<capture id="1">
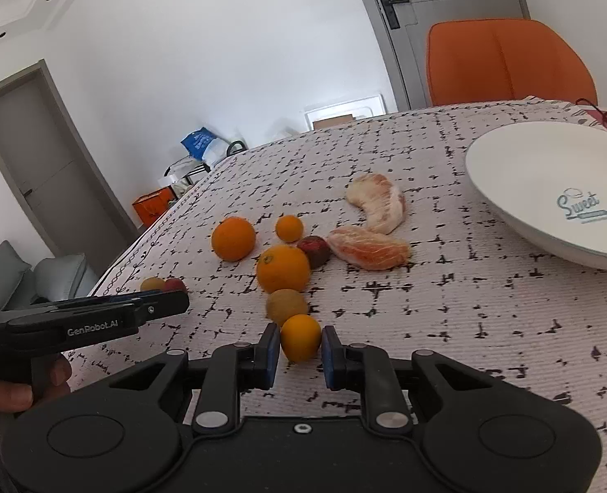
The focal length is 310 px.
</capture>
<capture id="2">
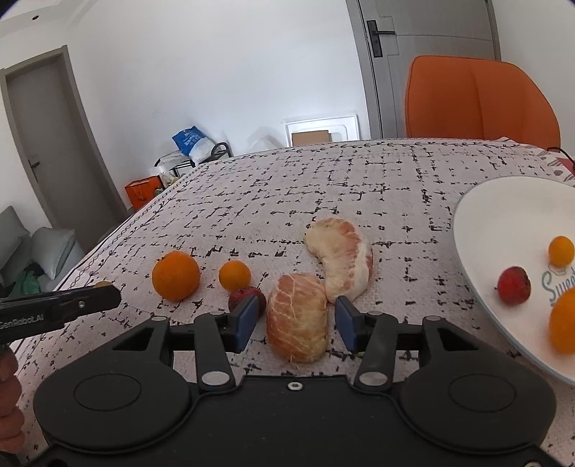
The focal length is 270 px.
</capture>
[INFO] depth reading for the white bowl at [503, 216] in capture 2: 0.166 meters.
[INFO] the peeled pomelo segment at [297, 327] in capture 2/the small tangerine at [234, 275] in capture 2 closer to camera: The peeled pomelo segment.
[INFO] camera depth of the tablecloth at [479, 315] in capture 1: 0.147 meters.
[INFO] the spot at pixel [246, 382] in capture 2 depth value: 0.057 meters.
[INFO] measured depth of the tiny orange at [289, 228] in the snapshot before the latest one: 0.264 meters.
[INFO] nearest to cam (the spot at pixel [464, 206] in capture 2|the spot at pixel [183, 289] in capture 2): The spot at pixel [464, 206] in capture 2.
